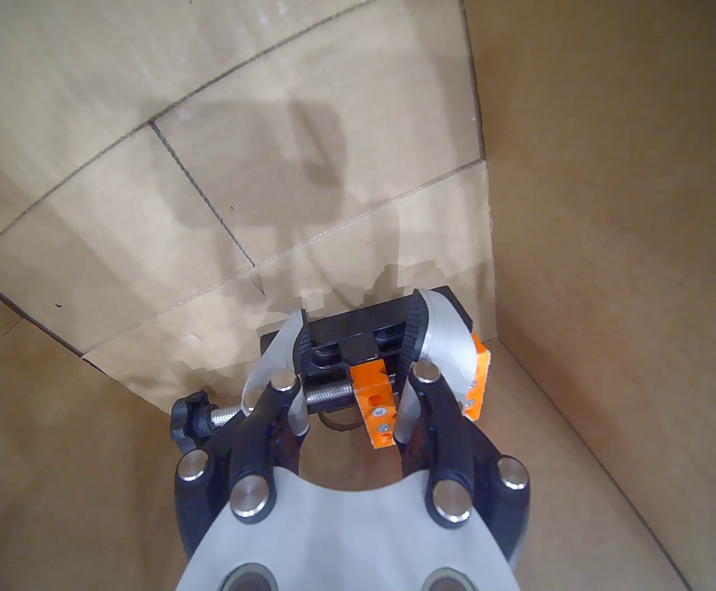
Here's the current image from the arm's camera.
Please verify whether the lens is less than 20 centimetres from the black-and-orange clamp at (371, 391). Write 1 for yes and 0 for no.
1
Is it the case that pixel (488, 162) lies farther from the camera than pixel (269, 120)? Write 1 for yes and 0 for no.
1
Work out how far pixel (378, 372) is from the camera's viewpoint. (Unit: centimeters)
12 centimetres.
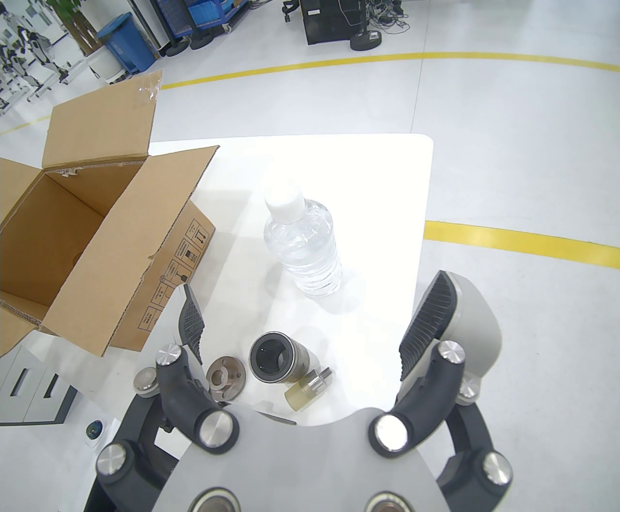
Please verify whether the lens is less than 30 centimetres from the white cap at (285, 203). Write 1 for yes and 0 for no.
1
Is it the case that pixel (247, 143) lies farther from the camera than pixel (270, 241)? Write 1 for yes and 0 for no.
1
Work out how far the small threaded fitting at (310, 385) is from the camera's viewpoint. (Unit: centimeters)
26 centimetres.
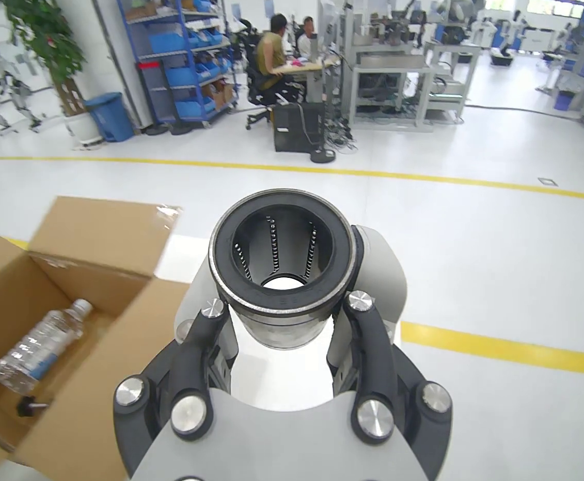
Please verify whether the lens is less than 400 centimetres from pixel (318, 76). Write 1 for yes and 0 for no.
1
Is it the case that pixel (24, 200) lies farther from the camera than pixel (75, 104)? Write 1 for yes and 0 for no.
0
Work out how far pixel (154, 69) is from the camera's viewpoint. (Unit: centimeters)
291 centimetres.
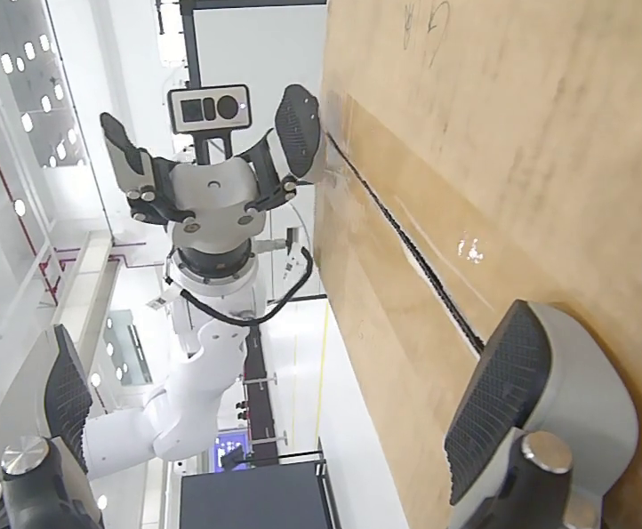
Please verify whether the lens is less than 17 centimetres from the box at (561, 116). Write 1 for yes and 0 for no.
1
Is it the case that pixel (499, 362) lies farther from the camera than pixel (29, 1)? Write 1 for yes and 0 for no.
0
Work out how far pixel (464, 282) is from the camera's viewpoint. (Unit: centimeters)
15 centimetres.
